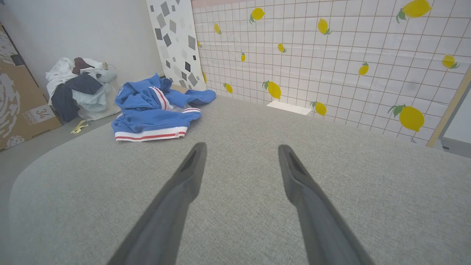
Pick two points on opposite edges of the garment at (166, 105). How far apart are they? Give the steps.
Actual size ≈ 20.7 cm
Edge pixels: (121, 110), (210, 101)
Size in pixels = √((210 − 121)² + (110 − 101)²) = 89 px
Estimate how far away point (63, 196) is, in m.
0.255
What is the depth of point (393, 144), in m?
0.293
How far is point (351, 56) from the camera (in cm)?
67.7
